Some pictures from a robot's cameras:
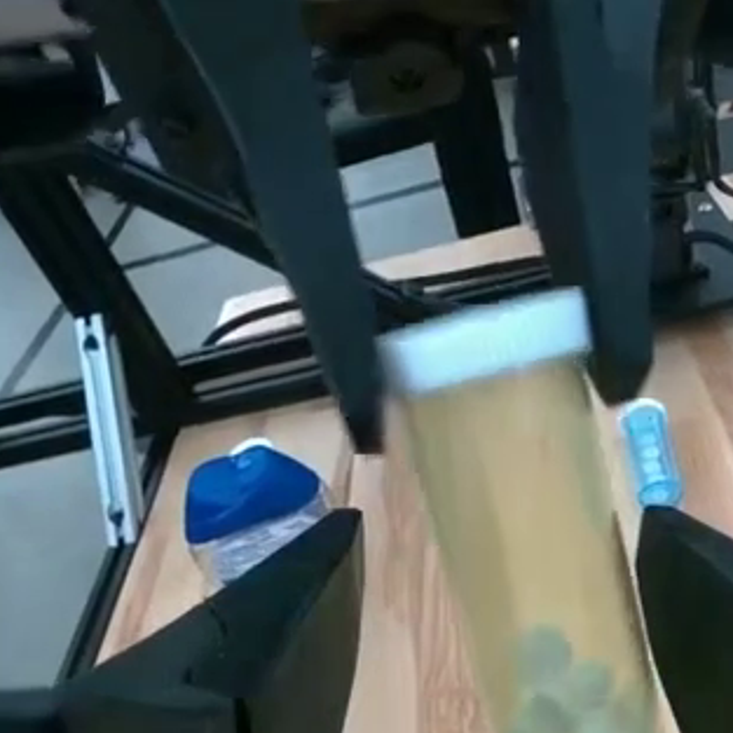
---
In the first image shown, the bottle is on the left.
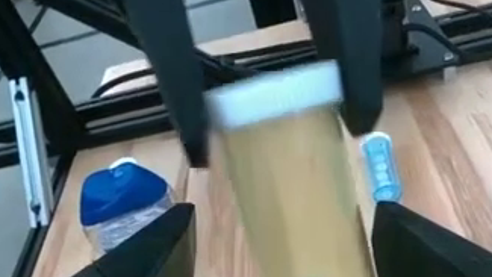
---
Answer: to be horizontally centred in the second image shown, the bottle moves right.
